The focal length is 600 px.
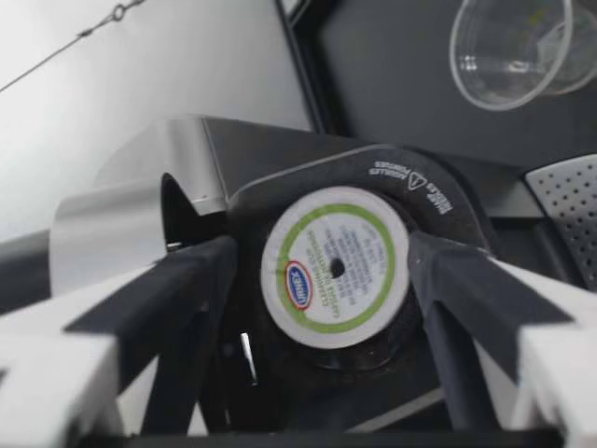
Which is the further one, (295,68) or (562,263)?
(295,68)

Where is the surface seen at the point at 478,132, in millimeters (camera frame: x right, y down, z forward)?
(129, -71, 476)

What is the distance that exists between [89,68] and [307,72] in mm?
233

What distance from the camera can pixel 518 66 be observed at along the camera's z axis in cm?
42.3

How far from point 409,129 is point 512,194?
16.9 cm

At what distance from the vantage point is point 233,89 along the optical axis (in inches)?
26.73

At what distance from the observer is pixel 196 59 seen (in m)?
0.670

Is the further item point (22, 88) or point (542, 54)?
point (22, 88)

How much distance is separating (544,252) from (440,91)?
178 millimetres

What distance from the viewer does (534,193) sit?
1.349ft

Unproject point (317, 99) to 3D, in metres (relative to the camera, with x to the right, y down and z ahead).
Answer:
(0.001, -0.135, 0.663)

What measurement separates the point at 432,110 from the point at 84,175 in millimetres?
336

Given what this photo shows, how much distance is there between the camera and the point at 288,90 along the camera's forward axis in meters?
0.696

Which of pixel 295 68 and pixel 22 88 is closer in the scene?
pixel 22 88

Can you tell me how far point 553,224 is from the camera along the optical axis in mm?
400

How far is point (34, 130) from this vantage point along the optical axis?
0.574 meters

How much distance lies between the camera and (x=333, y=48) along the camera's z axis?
2.097ft
